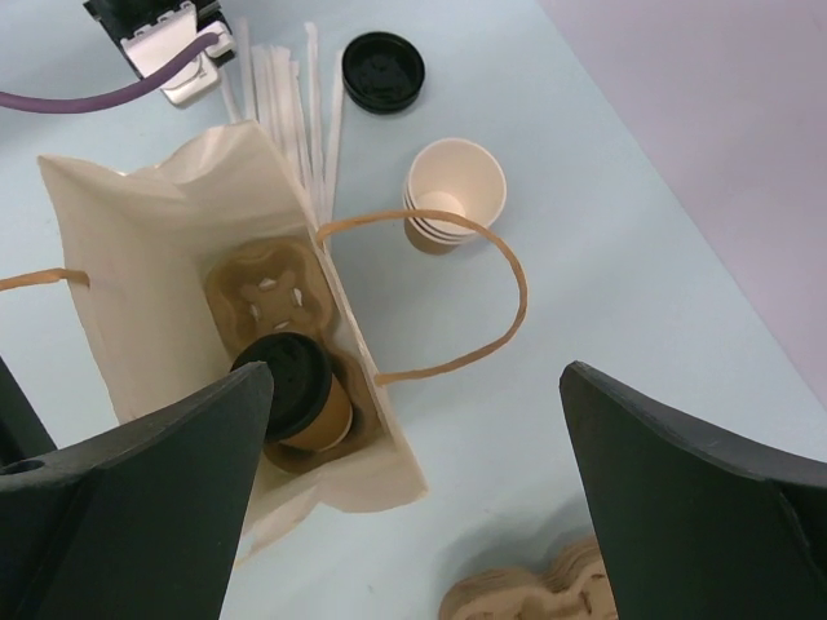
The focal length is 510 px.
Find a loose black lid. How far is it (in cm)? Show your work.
Pixel: (381, 72)
Edge pixels: (383, 32), (383, 114)
Span in the image = 114 - 32 = 82 px
Physical span ~ 9.3 cm
Distance from the camera = focal length * physical span / span in the image = 510 * 9.3 / 82 = 57.8 cm
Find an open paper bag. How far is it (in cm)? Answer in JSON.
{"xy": [144, 271], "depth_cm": 33.3}
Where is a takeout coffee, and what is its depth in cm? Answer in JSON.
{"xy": [300, 388], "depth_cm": 38.3}
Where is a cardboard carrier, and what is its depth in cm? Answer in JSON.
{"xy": [265, 300], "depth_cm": 50.7}
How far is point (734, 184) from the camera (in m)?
0.599
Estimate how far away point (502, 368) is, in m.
0.539
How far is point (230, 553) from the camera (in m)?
0.118
